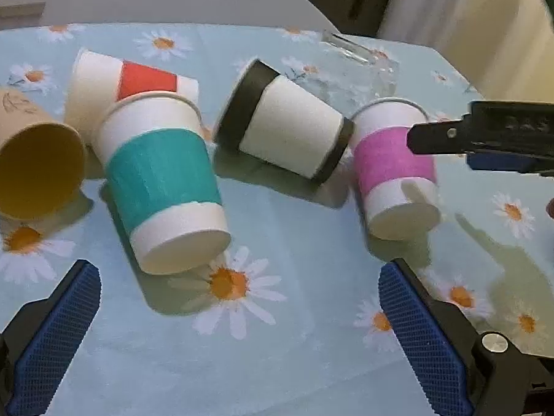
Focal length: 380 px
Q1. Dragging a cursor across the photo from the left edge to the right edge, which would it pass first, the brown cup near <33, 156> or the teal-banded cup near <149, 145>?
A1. The brown cup.

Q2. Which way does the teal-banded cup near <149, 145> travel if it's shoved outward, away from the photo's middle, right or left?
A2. Left.

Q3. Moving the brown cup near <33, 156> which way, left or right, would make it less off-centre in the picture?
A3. Right.

